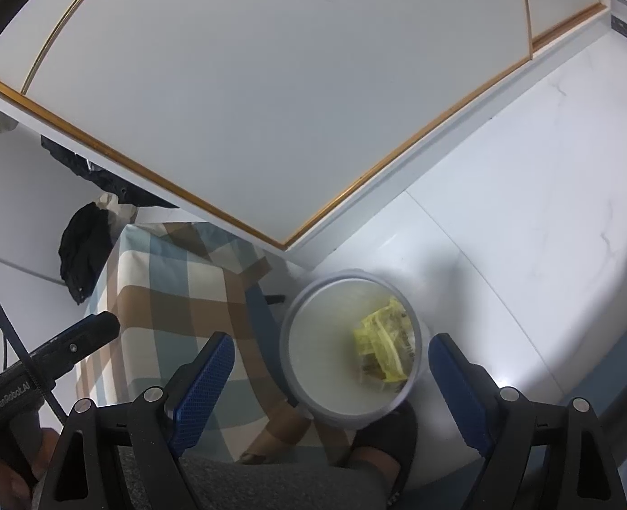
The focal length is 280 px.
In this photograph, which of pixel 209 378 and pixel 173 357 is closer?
pixel 209 378

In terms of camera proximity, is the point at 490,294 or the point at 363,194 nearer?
the point at 490,294

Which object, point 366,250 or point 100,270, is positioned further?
point 100,270

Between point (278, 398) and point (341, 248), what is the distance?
39.5 cm

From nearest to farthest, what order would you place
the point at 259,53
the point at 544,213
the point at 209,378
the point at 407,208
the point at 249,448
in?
the point at 209,378 → the point at 249,448 → the point at 259,53 → the point at 544,213 → the point at 407,208

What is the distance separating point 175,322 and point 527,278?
0.58 metres

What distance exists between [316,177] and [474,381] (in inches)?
17.01

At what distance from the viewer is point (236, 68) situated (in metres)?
0.27

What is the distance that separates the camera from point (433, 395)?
44.2 cm

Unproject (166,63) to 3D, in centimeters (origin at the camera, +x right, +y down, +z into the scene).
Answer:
(-17.1, -21.5, 22.7)

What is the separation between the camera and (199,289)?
0.39m

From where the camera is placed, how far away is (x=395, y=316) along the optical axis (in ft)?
1.37

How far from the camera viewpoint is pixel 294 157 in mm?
415

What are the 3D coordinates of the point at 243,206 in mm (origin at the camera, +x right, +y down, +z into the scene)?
(-115, -80, 447)

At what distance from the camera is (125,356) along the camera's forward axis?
26.8cm

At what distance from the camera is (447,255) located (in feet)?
1.67

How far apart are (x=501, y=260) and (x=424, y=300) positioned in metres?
0.17

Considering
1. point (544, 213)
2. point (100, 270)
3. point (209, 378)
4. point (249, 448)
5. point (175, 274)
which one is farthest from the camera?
point (100, 270)

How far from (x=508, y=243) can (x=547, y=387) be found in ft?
0.95

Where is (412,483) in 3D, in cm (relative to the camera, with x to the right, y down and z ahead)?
(18.7, 45.7, 39.3)

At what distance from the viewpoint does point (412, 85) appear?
0.38 meters

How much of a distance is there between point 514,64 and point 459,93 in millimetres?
199

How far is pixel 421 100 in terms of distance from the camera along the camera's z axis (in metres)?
0.41
